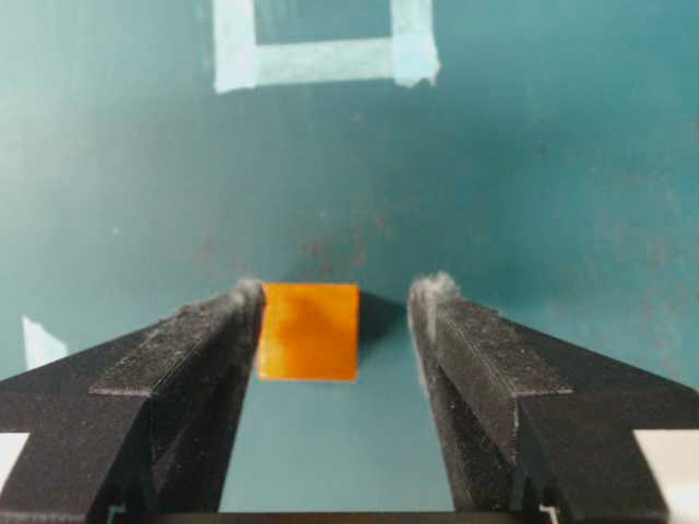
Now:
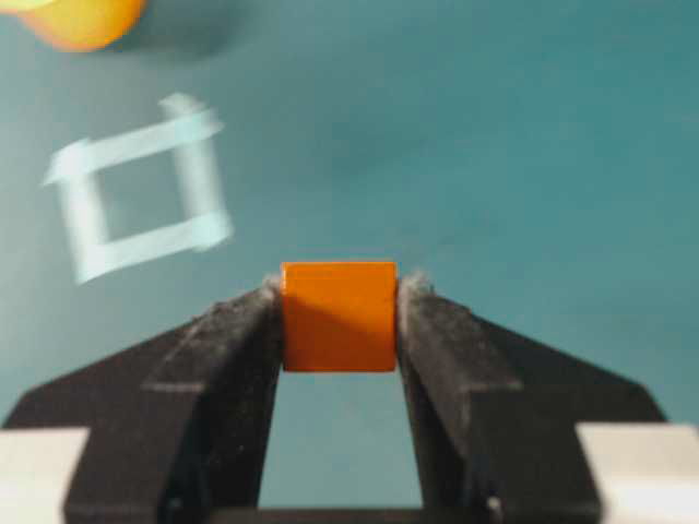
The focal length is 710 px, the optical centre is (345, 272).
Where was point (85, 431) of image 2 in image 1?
on the gripper
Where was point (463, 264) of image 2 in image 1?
out of view
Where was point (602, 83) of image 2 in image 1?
out of view
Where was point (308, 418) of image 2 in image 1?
hidden
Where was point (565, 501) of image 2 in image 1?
on the gripper
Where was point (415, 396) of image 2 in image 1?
on the gripper
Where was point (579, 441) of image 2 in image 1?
on the gripper
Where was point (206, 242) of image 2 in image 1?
[414, 72]
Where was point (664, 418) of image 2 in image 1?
on the gripper
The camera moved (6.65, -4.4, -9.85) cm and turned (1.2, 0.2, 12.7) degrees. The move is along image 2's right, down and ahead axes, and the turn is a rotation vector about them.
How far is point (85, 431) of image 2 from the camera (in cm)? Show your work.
In image 1: it moves with the camera, so can't triangulate
Depth by eye: about 7.9 cm
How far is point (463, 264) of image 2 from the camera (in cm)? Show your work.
In image 1: out of view, so can't triangulate
Depth by eye: about 30.2 cm
